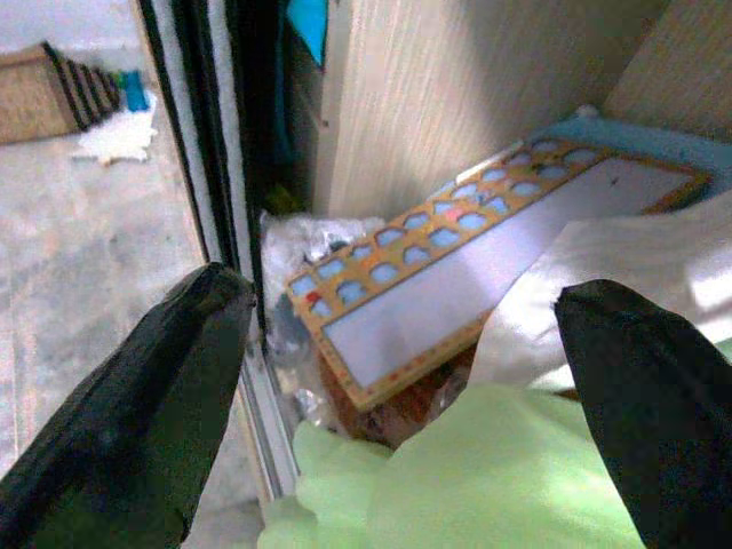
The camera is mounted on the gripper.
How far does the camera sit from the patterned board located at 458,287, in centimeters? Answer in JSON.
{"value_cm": 40.6}

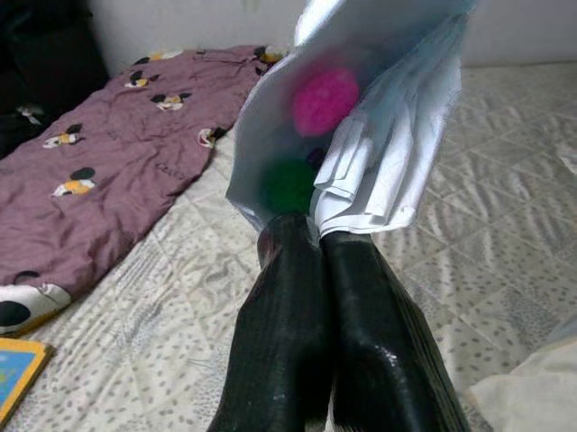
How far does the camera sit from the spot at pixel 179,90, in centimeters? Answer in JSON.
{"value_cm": 121.8}

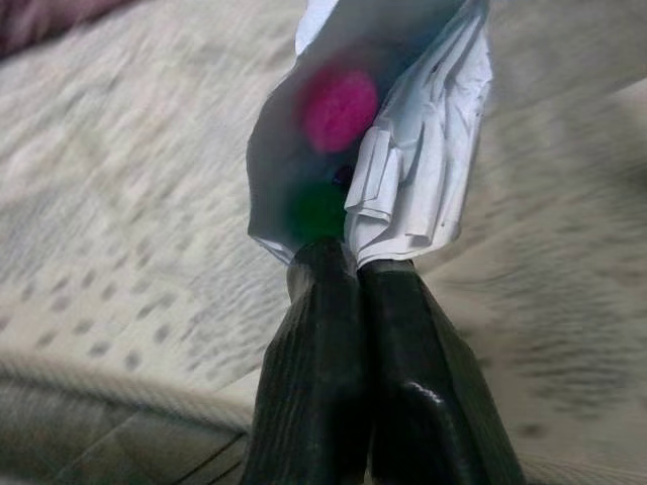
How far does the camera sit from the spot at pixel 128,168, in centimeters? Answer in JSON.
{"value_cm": 29.0}

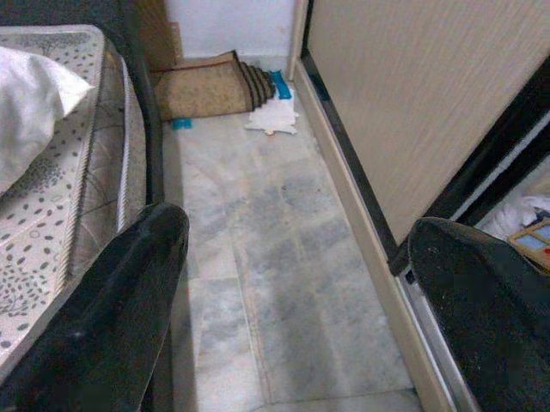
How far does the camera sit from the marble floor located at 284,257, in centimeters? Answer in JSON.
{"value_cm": 83.7}

